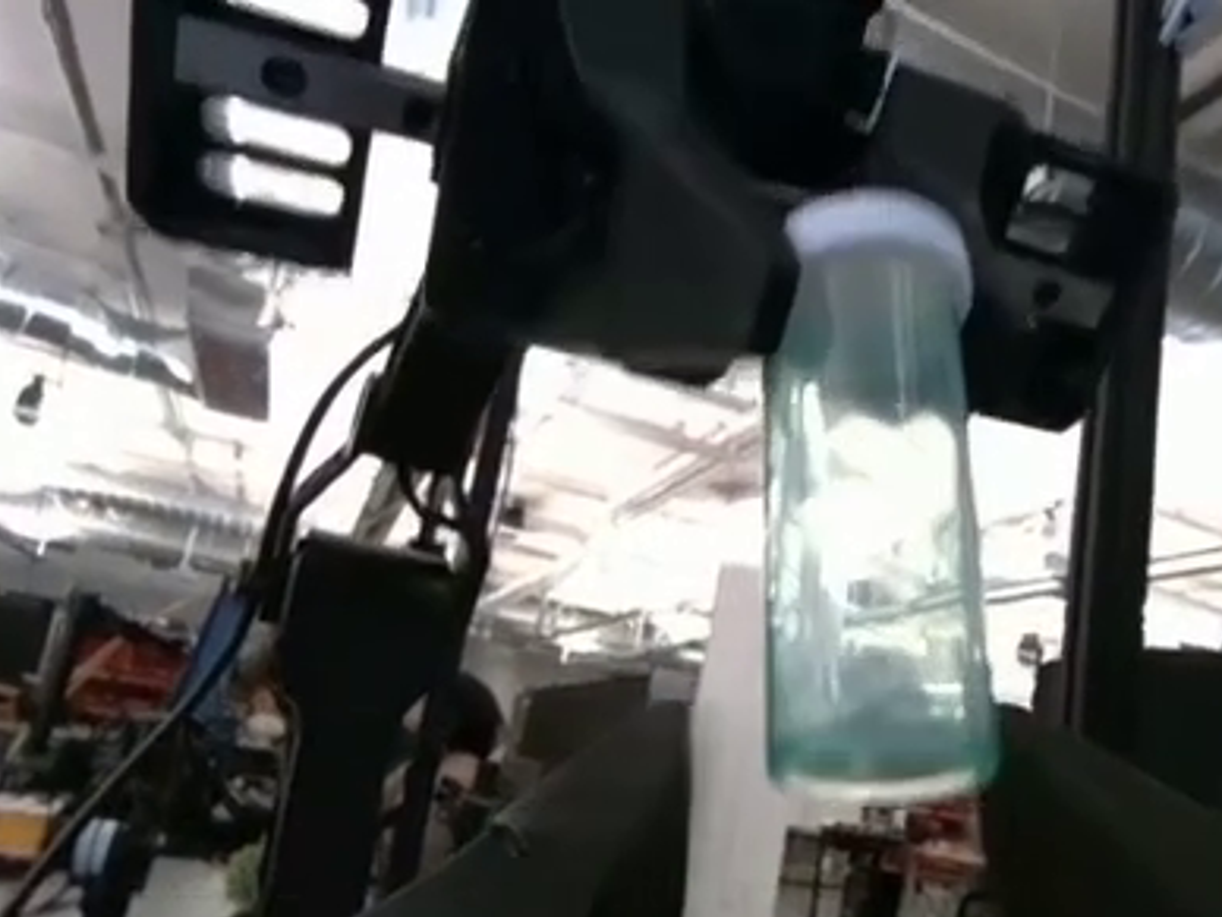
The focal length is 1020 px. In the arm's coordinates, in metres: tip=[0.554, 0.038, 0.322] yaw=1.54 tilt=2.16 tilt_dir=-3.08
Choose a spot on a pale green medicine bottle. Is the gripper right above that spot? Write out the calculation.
Pale green medicine bottle: at (877, 537)
Where the gripper would land: (853, 753)
Error right in the picture ≈ 0.000 m
Error up in the picture ≈ -0.004 m
Picture right, in the arm's axes = (cos(yaw), sin(yaw)) = (cos(1.54), sin(1.54)) = (0.031, 1.000)
Picture up, in the arm's axes = (-sin(yaw), cos(yaw)) = (-1.000, 0.031)
Move = error right × picture right + error up × picture up = 0.000 × (0.031, 1.000) + (-0.004) × (-1.000, 0.031) = (0.004, 0.000) m
Goal = tip + move = (0.554, 0.038) + (0.004, 0.000) = (0.558, 0.038) m
Distance to move = √(0.004² + 0.000²) = 0.004 m
Lined up (within 0.02 m)? 0.004 < 0.02, so yes
